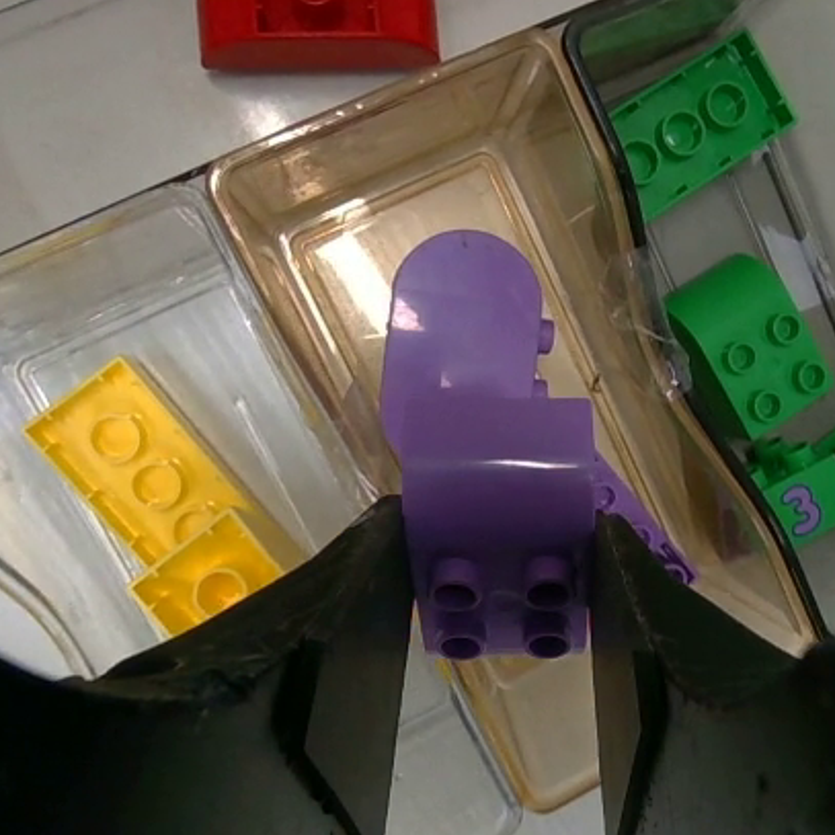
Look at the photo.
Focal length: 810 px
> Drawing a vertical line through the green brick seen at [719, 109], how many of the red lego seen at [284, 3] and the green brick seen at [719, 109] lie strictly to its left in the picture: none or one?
one
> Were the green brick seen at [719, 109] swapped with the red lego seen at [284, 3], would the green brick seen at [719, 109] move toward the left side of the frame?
yes
